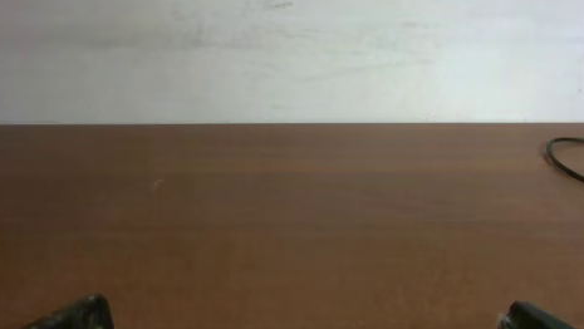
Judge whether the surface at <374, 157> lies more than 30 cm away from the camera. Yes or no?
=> Yes.
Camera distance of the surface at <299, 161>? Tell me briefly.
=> Somewhere near 52.6 cm.
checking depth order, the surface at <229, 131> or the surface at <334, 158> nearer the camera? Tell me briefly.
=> The surface at <334, 158> is nearer the lens.
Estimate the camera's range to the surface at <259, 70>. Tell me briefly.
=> Approximately 60.0 cm.
